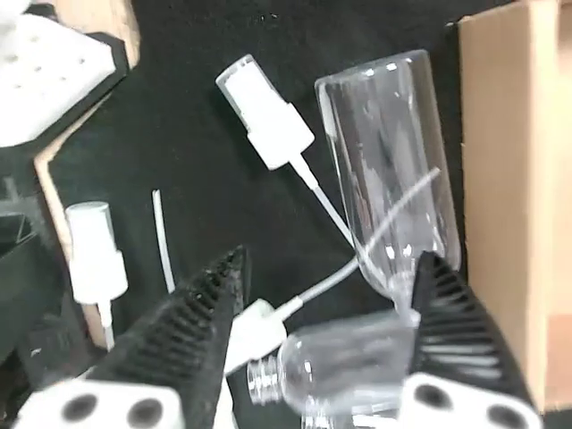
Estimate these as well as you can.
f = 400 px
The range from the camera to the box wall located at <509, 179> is 15.0 cm.
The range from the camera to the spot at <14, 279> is 18.0 cm.
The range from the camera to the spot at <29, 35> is 15.0 cm.
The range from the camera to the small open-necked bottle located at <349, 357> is 19.8 cm.
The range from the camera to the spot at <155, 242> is 19.3 cm.
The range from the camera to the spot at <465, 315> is 9.6 cm.
